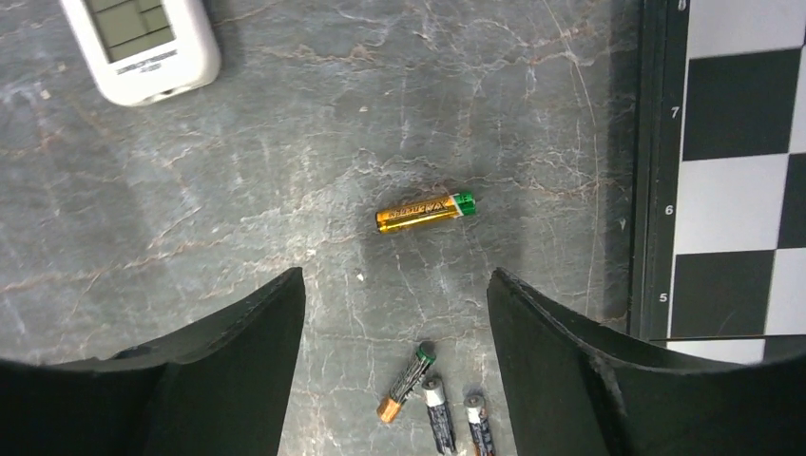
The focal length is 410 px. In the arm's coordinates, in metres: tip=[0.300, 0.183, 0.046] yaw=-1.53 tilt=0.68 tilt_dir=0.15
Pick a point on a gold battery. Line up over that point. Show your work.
Gold battery: at (451, 206)
Going straight down, the gripper lands at: (405, 248)
Error right in the picture ≈ 0.020 m
Error up in the picture ≈ 0.021 m
Picture right, in the arm's axes = (cos(yaw), sin(yaw)) = (cos(-1.53), sin(-1.53)) = (0.041, -0.999)
Picture up, in the arm's axes = (-sin(yaw), cos(yaw)) = (0.999, 0.041)
Move = error right × picture right + error up × picture up = 0.020 × (0.041, -0.999) + 0.021 × (0.999, 0.041) = (0.022, -0.019) m
Target = tip + move = (0.300, 0.183) + (0.022, -0.019) = (0.322, 0.164) m
Length of the move = √(0.022² + (-0.019)²) = 0.029 m
Lined up to begin with (within 0.02 m)? 0.029 ≥ 0.02, so no
